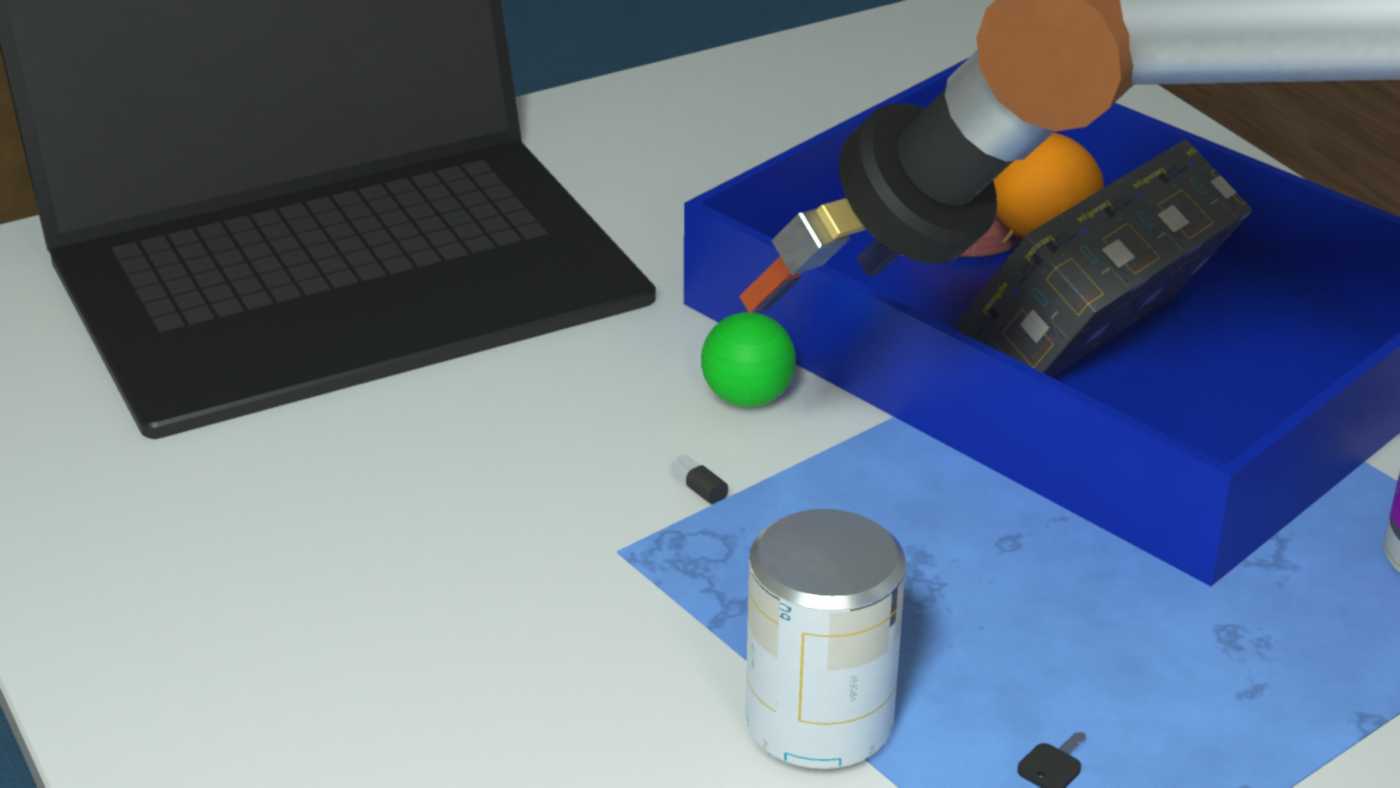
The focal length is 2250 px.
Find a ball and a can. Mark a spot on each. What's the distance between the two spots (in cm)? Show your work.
Ball: at (748, 359), depth ≈ 131.8 cm
Can: at (823, 637), depth ≈ 104.8 cm
Difference across the image ≈ 13.7 cm
Depth difference = 131.8 - 104.8 = 27.0 cm
Total distance = √(difference across the image² + depth difference²) = √(13.7² + 27.0²) = 30.3 cm
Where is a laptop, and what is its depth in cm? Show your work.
Pixel: (293, 195)
Edge pixels: (42, 229), (515, 101)
Span in pixels = √((515 - 42)² + (229 - 101)²) = 490 px
Real span ≈ 33.7 cm
Depth = focal length · real span / span in pixels = 2250 · 33.7 / 490 = 154.7 cm
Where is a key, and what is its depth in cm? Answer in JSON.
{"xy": [1052, 763], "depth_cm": 110.2}
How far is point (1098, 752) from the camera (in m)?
1.113
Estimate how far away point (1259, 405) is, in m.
1.352
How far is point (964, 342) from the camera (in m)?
1.276
